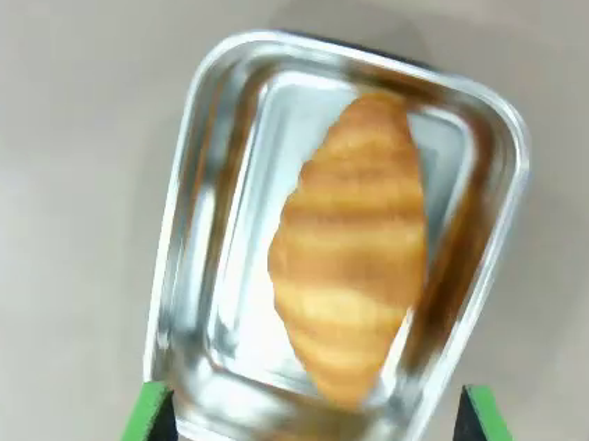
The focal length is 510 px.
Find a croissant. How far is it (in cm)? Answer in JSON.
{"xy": [350, 259], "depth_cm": 19.6}
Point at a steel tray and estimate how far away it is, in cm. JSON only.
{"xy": [185, 252], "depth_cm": 22.1}
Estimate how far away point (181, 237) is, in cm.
21.2
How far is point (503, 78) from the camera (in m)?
0.21
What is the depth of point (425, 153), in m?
0.22
